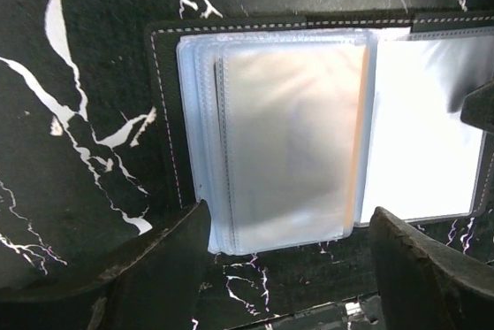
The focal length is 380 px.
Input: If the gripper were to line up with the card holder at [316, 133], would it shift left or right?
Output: Right
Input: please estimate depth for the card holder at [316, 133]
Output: About 15.8 cm
